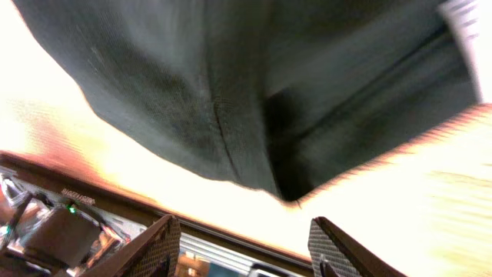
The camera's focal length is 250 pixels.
### Is the dark fabric @ (267,91) on the gripper's right or left side? Reply in plain English.
Looks like right.

### How far sideways, vertically and forward or back is the tag from the tool tip, in cm? Reply in plain English.
Move 8.6 centimetres to the right, 7.4 centimetres up and 3.5 centimetres forward.

### Along the gripper's forward direction, how far do the fingertips have left to the dark fabric @ (267,91), in cm? Reply in plain English.
7.2 centimetres ahead.

